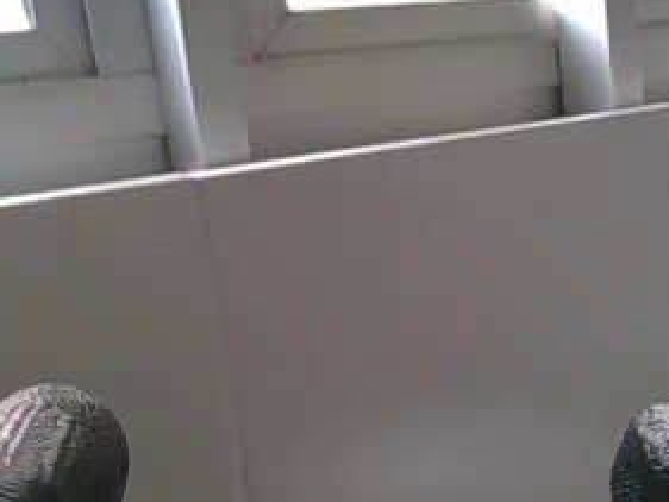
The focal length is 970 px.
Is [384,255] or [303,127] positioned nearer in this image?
[384,255]

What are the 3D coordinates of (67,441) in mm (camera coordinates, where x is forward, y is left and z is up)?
(87, 24, -17)

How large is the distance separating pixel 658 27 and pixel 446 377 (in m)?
0.260

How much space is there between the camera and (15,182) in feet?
1.095

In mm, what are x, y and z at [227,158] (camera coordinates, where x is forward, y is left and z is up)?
(340, 37, 32)

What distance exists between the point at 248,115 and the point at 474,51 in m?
0.117

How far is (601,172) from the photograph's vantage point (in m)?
0.355

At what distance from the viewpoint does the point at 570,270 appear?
1.148 feet

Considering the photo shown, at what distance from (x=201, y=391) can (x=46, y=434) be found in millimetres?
195

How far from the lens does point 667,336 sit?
0.377 m

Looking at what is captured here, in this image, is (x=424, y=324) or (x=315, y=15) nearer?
(x=424, y=324)

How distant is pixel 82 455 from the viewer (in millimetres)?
88

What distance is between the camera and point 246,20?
381 mm

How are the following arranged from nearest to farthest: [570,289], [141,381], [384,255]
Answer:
1. [141,381]
2. [384,255]
3. [570,289]

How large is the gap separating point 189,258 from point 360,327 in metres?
0.062

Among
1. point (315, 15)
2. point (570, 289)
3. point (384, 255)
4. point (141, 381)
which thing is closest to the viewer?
point (141, 381)

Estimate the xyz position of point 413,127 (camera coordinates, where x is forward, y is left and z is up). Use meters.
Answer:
(0.418, -0.033, 0.052)

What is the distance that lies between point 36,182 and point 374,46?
153 millimetres

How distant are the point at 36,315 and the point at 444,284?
13.3 cm

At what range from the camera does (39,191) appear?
338 mm

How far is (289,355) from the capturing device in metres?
0.293

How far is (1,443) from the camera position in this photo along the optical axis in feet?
0.272
